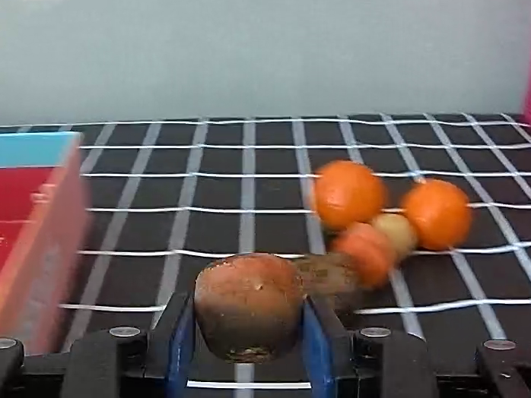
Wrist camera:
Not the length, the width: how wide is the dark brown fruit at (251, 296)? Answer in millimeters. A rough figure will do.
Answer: 25
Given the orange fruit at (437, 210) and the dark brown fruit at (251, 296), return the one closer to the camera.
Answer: dark brown fruit
